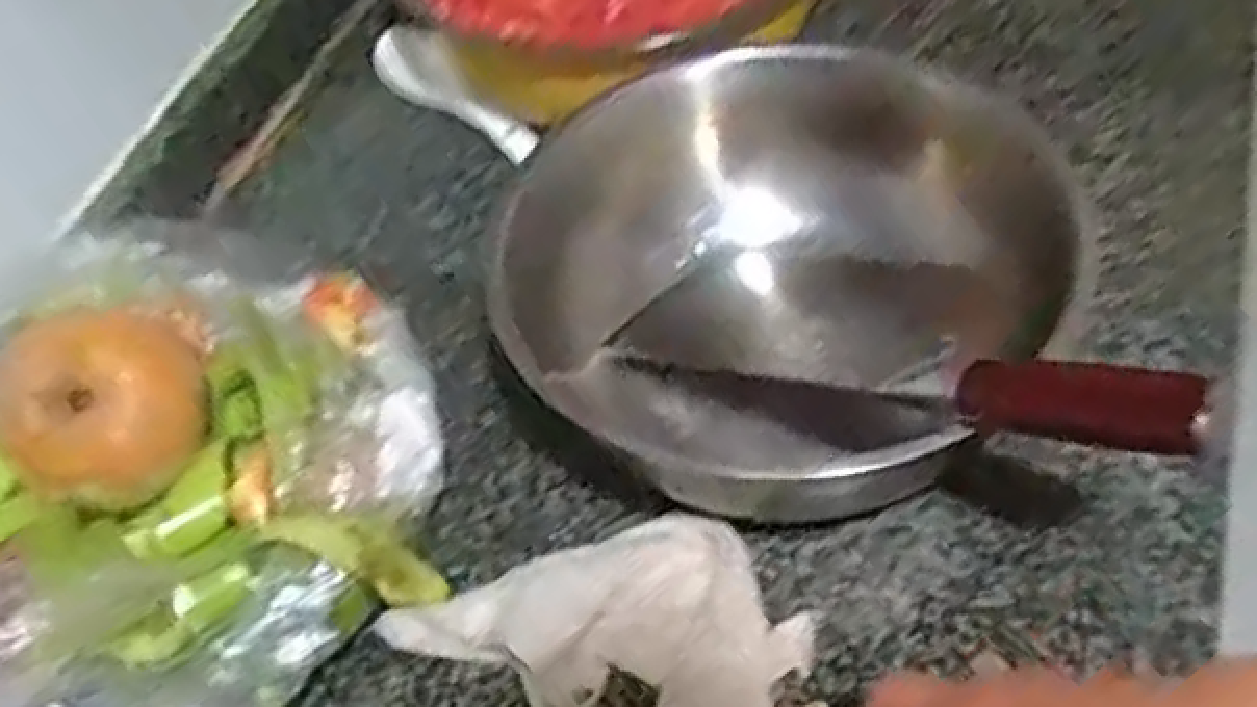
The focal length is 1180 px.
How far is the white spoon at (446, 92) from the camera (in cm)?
69.2
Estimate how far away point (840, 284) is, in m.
0.498
